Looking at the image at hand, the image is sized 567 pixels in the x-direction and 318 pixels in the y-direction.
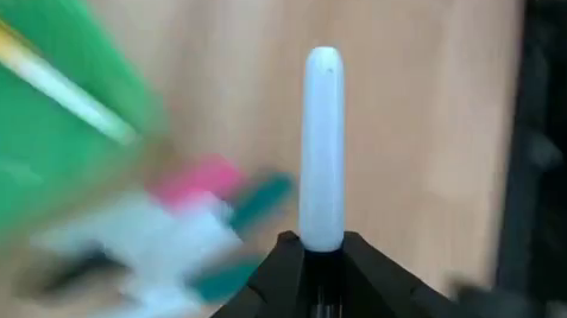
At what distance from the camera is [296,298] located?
6.8cm

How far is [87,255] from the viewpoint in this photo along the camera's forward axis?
0.544 ft

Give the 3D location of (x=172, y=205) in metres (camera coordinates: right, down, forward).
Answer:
(-0.050, 0.021, 0.171)

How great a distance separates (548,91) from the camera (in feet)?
0.71

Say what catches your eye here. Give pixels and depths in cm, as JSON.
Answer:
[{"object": "white marker", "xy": [322, 141], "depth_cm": 9.6}]

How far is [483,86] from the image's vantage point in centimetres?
22.0

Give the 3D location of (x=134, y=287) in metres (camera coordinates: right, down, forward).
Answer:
(-0.066, 0.057, 0.166)

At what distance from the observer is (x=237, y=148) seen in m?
0.19

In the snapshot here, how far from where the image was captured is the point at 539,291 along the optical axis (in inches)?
8.17

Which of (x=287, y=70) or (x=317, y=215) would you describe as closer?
(x=317, y=215)

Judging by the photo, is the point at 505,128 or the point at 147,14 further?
the point at 505,128

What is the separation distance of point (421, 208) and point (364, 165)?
3.8cm

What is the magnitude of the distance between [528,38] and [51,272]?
27.3 cm

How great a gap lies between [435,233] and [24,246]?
0.642 ft

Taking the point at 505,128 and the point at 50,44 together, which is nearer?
the point at 50,44

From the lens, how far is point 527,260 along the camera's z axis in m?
0.21

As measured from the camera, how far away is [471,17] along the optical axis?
228mm

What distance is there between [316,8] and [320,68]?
0.13 meters
